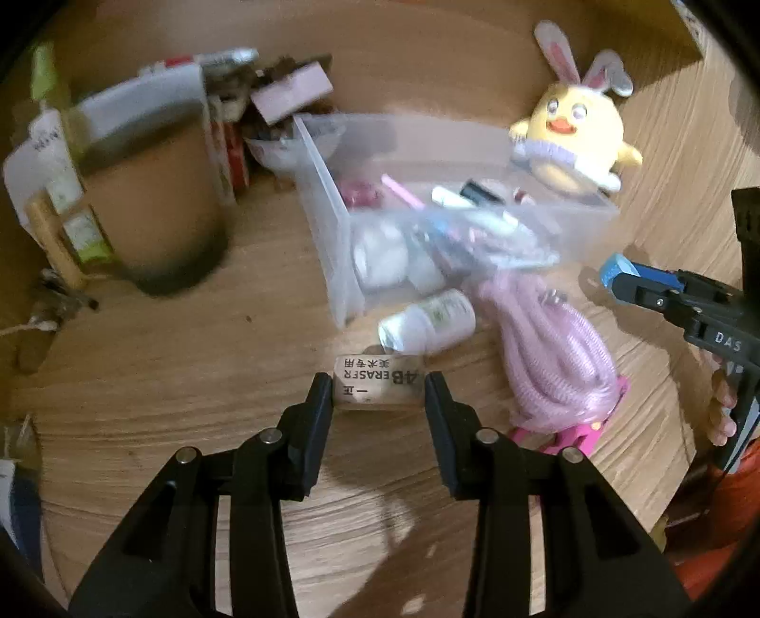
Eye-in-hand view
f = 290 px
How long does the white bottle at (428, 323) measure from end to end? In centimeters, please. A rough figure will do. Estimated 5 cm.
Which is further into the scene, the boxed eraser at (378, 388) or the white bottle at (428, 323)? The white bottle is further.
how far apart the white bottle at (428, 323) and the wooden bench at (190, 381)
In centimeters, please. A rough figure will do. I get 14 cm.
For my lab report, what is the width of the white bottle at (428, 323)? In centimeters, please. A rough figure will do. Somewhere near 3 cm.
